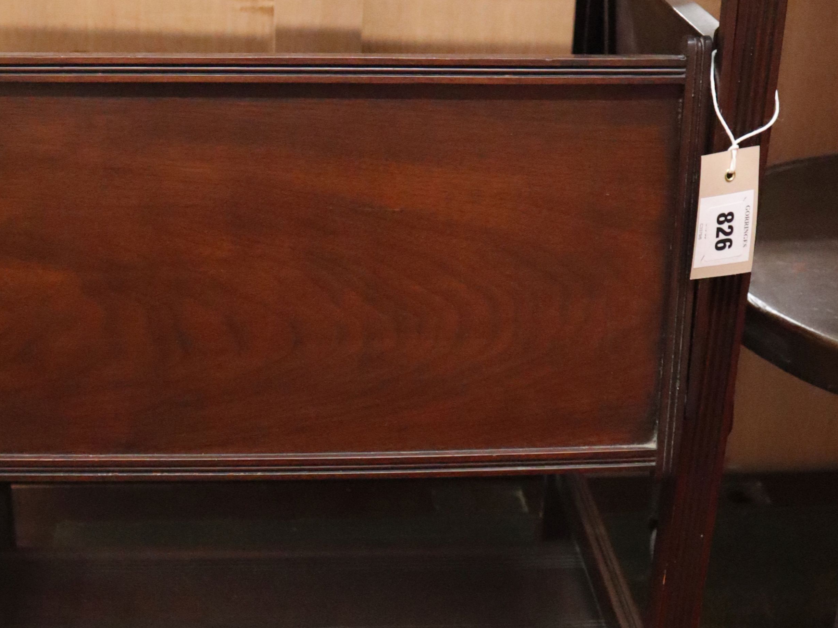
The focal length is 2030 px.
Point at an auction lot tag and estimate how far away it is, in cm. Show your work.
Location: (726, 215)
Edges: (716, 276), (741, 149)
Apparent span = sqrt((741 - 716)^2 + (276 - 149)^2) = 129 px
True span: about 7.2 cm
Distance = focal length * true span / apparent span = 2030 * 7.2 / 129 = 113.3 cm
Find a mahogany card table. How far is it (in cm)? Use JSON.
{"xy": [279, 205], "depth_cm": 112.6}
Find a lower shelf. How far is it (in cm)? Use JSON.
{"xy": [275, 624], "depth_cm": 145.4}
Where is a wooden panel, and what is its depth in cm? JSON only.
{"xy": [284, 264], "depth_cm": 113.7}
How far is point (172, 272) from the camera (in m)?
1.137
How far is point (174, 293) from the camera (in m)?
1.143
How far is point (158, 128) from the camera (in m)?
1.109
